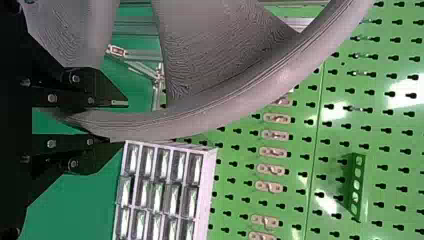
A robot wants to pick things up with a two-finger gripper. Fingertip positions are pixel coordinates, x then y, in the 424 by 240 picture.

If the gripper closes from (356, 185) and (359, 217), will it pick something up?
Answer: No

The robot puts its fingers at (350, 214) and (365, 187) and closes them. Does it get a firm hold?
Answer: No

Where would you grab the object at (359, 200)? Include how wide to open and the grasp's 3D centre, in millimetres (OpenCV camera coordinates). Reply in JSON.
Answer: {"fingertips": [[347, 185], [371, 186]], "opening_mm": 57, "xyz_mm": [373, 163, 546]}

